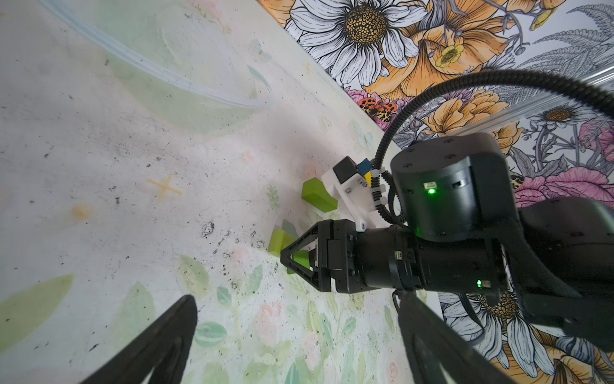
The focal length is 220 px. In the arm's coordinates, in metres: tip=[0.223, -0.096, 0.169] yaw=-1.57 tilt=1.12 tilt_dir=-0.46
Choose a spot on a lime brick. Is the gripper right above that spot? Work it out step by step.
Lime brick: pixel (317, 196)
Where the gripper would land: (177, 307)
Gap right in the image ~ 0.168 m
Gap up in the image ~ 0.149 m
Image right, in the arm's axes = (cos(yaw), sin(yaw)) = (cos(-1.57), sin(-1.57)) = (0.001, -1.000)
Image up, in the arm's axes = (-sin(yaw), cos(yaw)) = (1.000, 0.001)
Move = gap right * image right + gap up * image up = 0.168 * (0.001, -1.000) + 0.149 * (1.000, 0.001) = (0.149, -0.168) m
New position = tip + move = (0.223, -0.096) + (0.149, -0.168) = (0.372, -0.264) m
Length of the move = sqrt(0.149**2 + (-0.168)**2) = 0.225 m
Lined up (within 0.02 m)? 0.225 >= 0.02, so no
